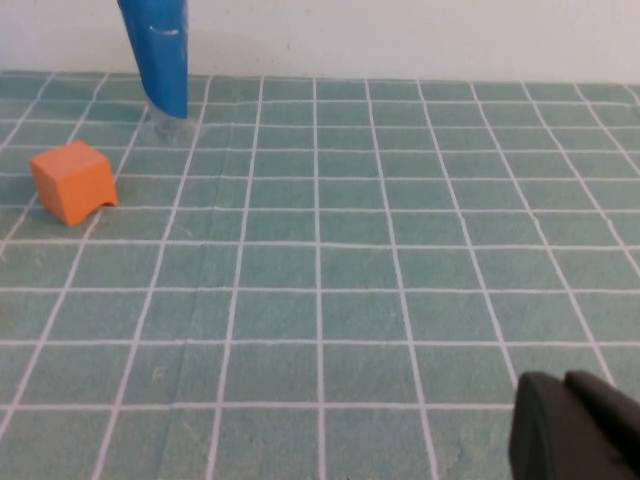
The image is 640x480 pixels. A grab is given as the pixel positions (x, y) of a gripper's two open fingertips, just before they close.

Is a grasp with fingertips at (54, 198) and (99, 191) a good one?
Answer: No

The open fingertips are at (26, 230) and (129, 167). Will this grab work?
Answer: Yes

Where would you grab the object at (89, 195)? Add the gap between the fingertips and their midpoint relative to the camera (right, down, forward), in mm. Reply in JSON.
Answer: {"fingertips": [[20, 223], [127, 169]], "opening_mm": 82, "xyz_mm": [-156, -36, 406]}

